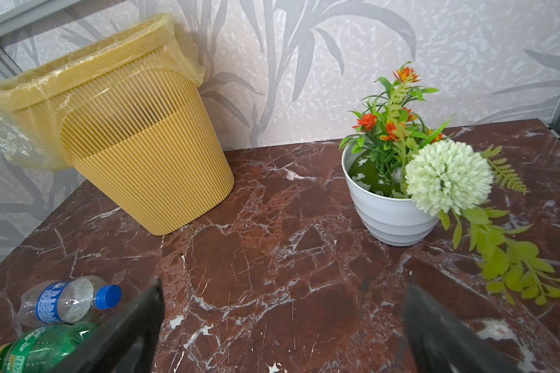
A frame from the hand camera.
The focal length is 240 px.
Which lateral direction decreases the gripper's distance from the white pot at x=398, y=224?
right
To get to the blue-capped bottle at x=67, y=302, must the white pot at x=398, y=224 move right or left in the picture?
left
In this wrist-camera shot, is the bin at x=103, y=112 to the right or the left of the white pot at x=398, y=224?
left
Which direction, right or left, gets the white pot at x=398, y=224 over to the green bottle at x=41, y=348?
left
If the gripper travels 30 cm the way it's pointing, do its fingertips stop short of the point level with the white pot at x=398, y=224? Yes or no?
No
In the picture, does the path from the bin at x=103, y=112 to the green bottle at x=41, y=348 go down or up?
down
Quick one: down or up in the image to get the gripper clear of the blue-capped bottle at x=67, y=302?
up
